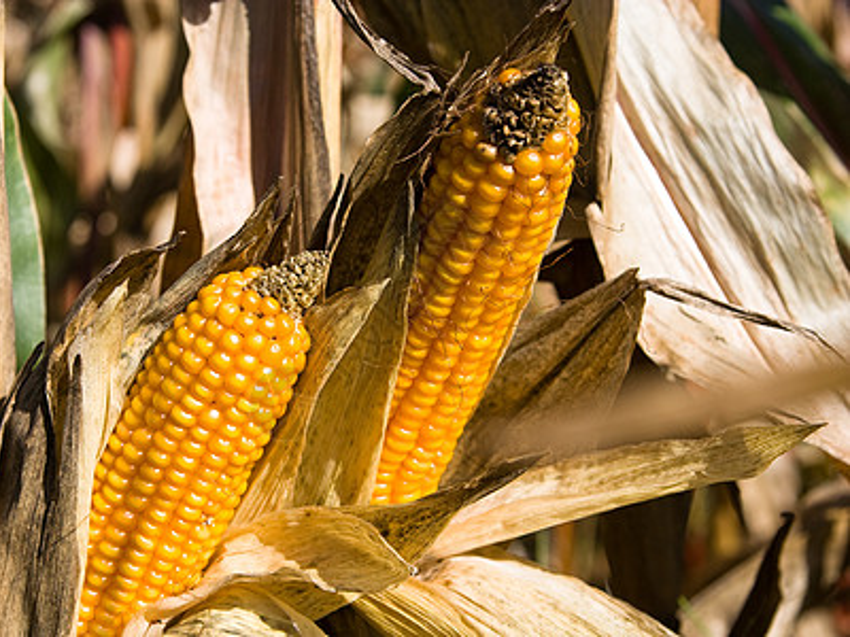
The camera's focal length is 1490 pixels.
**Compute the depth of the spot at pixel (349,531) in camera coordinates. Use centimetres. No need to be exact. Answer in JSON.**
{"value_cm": 48}

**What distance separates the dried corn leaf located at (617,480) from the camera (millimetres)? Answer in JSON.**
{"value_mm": 529}

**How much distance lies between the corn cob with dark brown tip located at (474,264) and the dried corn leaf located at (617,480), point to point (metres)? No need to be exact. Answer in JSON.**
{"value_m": 0.11}

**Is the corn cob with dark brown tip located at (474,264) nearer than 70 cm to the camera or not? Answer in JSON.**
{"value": true}

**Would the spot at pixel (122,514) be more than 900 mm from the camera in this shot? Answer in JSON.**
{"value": false}

